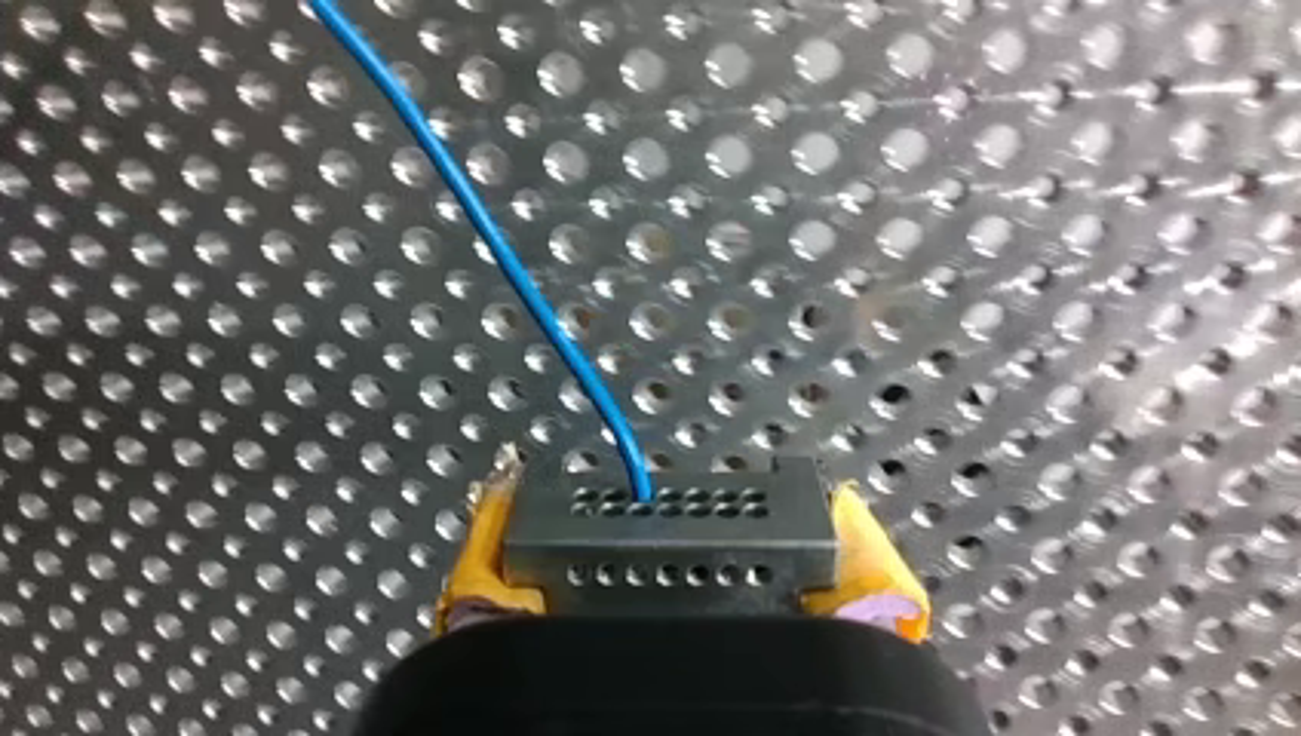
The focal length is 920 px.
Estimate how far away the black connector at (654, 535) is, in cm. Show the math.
Real size ≈ 4.3 cm
Edges: (505, 534), (833, 538)
Size in pixels = √((833 - 505)² + (538 - 534)²) = 328 px
Depth = focal length · real size / size in pixels = 920 · 4.3 / 328 = 12.1 cm
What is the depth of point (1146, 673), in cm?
23.7
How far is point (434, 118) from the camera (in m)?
0.228
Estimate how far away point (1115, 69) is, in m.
0.197
